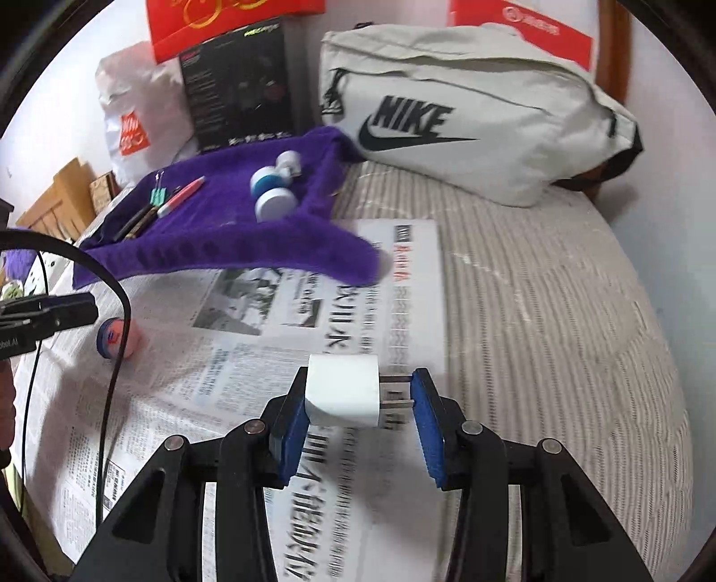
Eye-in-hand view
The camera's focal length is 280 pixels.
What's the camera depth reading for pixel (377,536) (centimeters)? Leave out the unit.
9.6
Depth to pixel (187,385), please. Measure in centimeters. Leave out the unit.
14.4
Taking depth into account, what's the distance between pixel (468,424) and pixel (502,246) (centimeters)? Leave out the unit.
19.1
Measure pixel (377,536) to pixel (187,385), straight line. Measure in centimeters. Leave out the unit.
14.1
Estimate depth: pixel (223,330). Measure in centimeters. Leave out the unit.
17.3
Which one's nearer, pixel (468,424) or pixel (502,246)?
pixel (468,424)
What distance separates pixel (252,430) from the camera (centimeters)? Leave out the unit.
7.4
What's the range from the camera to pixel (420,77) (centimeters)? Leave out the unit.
21.8
